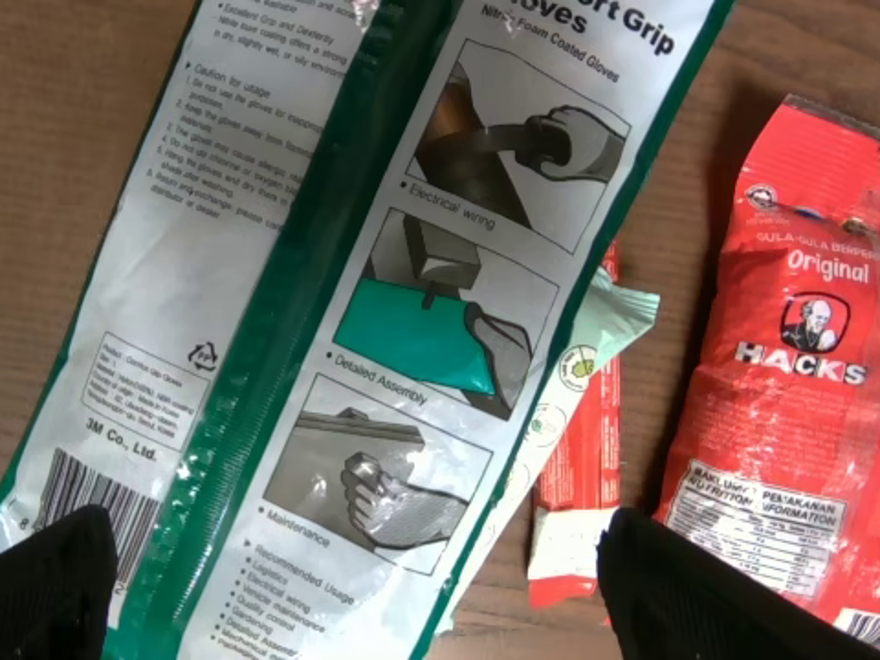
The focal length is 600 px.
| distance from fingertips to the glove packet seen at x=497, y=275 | 8.2 cm. |
